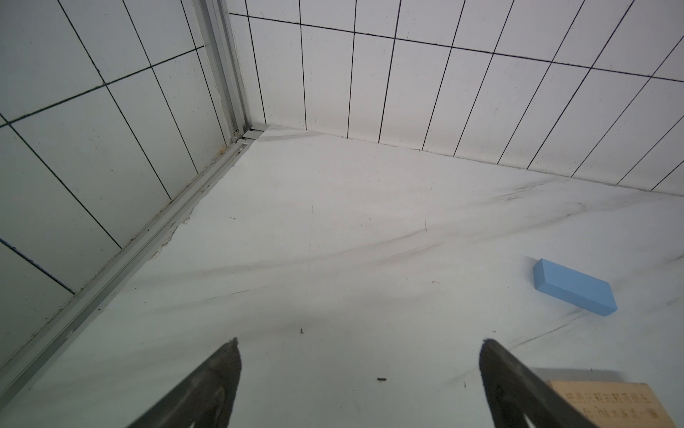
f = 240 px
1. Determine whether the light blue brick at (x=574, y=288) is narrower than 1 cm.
No
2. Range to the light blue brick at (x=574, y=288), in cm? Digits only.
22.0
